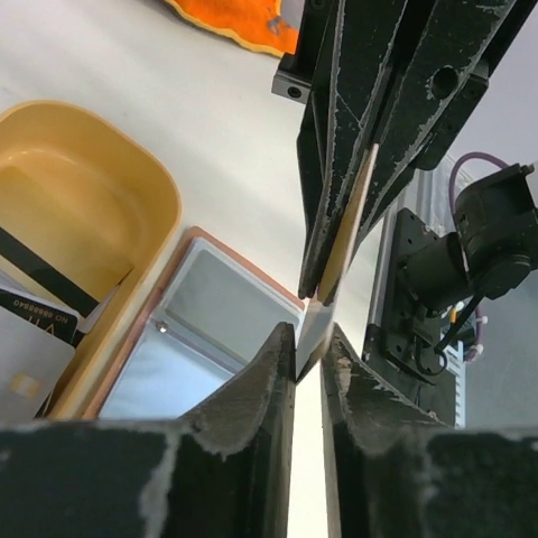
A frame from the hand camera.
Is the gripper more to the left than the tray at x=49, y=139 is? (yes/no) no
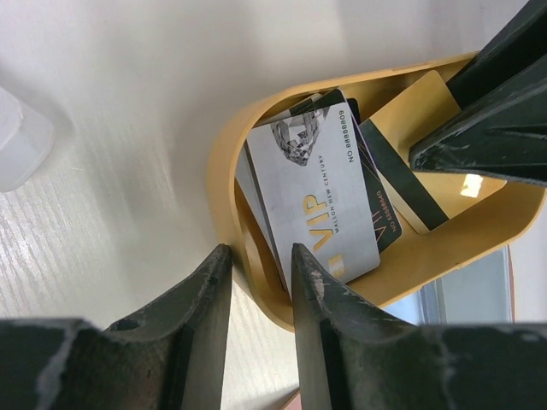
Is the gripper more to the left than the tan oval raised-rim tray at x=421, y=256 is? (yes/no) yes
